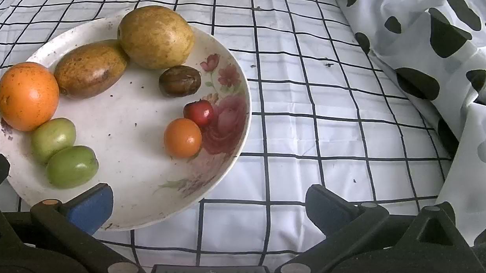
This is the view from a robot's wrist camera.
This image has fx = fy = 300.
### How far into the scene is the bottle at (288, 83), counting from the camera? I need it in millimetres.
Not in view

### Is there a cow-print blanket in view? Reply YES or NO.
YES

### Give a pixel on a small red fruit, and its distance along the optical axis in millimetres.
(199, 113), 217 mm

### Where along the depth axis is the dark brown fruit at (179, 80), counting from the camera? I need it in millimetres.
230

